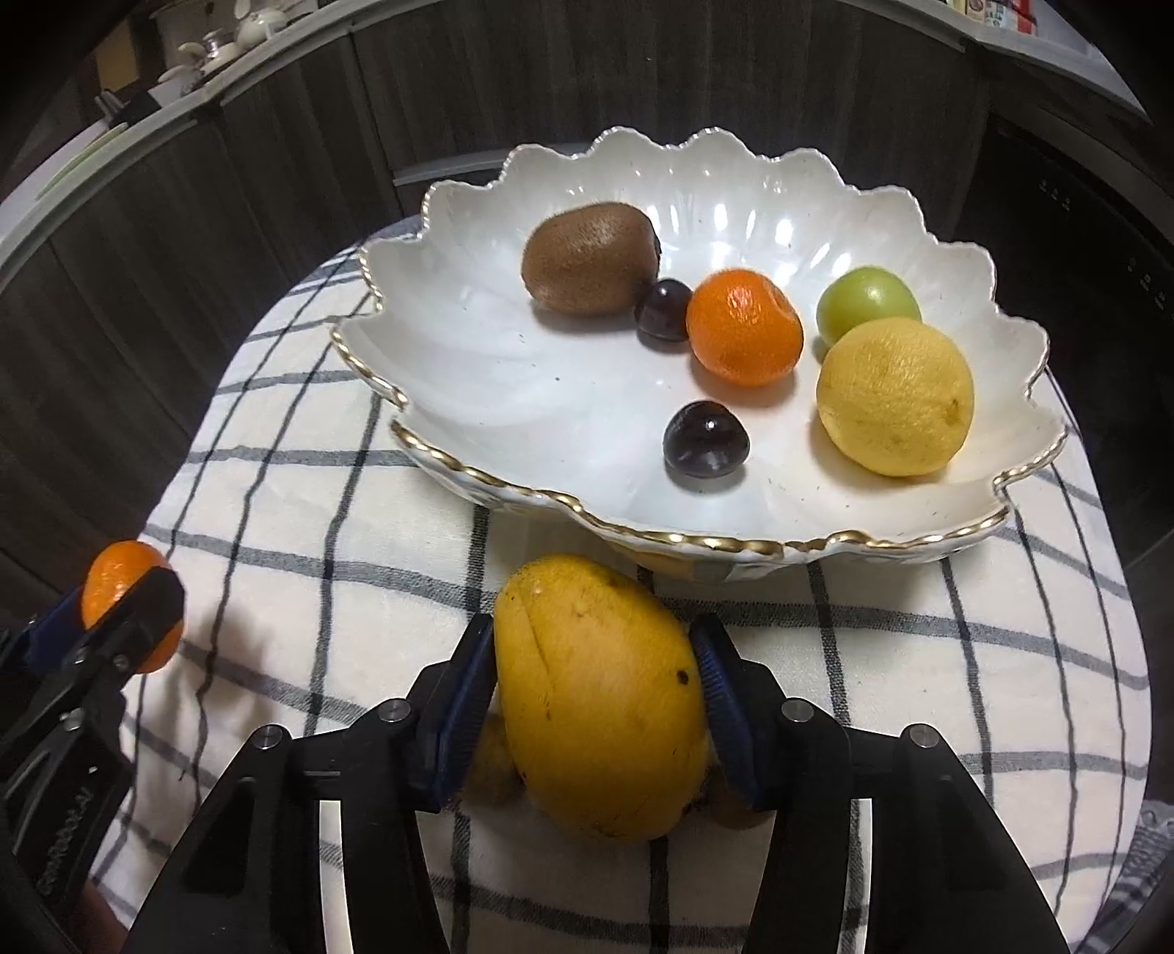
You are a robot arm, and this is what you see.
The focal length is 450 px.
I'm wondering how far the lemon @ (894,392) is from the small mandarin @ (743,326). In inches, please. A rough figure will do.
around 2 in
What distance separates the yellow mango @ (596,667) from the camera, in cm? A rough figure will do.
around 9 cm
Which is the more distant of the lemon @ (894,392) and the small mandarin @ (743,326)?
the small mandarin
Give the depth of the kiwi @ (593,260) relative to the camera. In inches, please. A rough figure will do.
around 7 in
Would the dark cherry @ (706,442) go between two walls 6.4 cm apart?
yep
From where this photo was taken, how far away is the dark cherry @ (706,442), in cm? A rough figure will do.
around 13 cm
